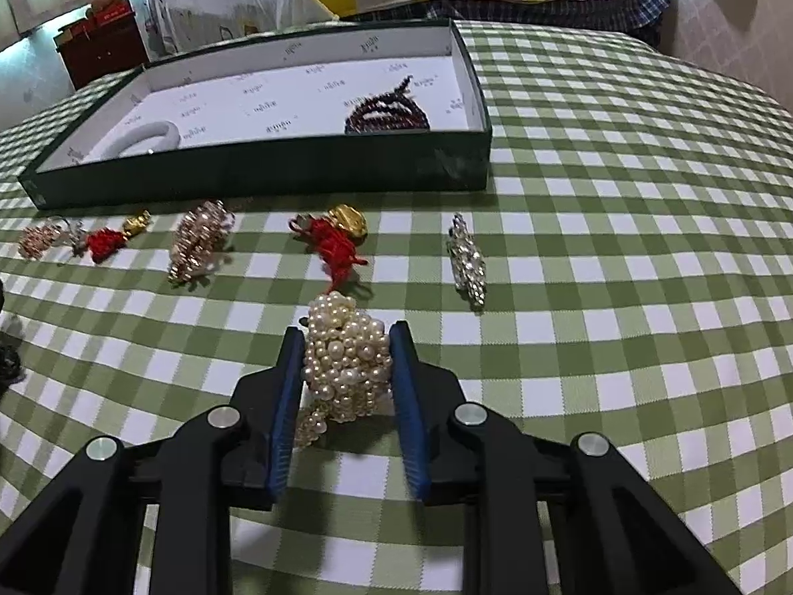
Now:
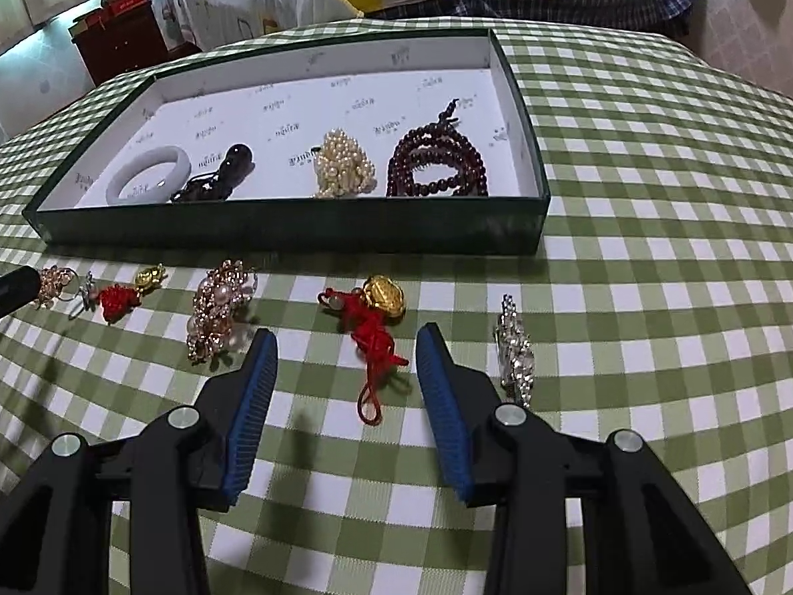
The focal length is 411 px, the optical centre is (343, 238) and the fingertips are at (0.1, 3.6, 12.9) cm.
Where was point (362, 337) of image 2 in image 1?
[327, 247]
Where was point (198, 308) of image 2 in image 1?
[179, 237]
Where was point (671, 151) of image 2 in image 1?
[620, 117]
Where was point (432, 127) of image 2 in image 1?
[386, 96]
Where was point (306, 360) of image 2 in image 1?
[276, 276]
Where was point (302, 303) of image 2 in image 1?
[275, 233]
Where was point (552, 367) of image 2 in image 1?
[503, 276]
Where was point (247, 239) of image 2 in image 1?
[227, 188]
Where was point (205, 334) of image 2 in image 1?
[185, 256]
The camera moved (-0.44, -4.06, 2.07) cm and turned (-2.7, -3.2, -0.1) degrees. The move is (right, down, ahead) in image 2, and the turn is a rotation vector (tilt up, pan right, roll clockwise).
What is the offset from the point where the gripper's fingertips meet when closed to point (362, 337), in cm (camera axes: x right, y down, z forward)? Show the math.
Same point in image 1: (327, 247)
Lens distortion: small
Corrected for the turn = (327, 247) rotated by (2.7, 3.2, 0.1) degrees = (350, 228)
Shift in y = 228 - 337 = -109 px
Pixels from centre = 228 - 238 = -10 px
Depth = (focal length * move down - pixels from centre * move ahead) / shift = (411 * (-4.06) - (-10) * 2.07) / (-109) = (-1668.66 - (-20.7)) / (-109) = -1647.96 / (-109) = 15.1 cm
Right of the camera = (x - centre x) * depth / focal length = (362 - 343) * 15.1 / 411 = 0.7 cm
Down from the camera = (y - centre y) * depth / focal length = (337 - 238) * 15.1 / 411 = 3.6 cm
Offset = (right, down, depth) - fingertips = (0.7, 3.6, 15.1) - (0.1, 3.6, 12.9) = (0.6, 0.0, 2.2) cm
Is that point where the fingertips would close? no
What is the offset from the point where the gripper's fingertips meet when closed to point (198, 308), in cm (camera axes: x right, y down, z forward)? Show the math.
Same point in image 1: (179, 237)
Lens distortion: small
Corrected for the turn = (179, 237) rotated by (2.7, 3.2, 0.1) degrees = (205, 218)
Shift in y = 218 - 308 = -90 px
Pixels from centre = 218 - 238 = -20 px
Depth = (focal length * move down - pixels from centre * move ahead) / shift = (411 * (-4.06) - (-20) * 2.07) / (-90) = (-1668.66 - (-41.4)) / (-90) = -1627.26 / (-90) = 18.1 cm
Right of the camera: about -6.8 cm
Down from the camera: about 3.3 cm
Offset = (right, down, depth) - fingertips = (-6.8, 3.3, 18.1) - (0.1, 3.6, 12.9) = (-6.9, -0.3, 5.2) cm
Is that point where the fingertips would close? no
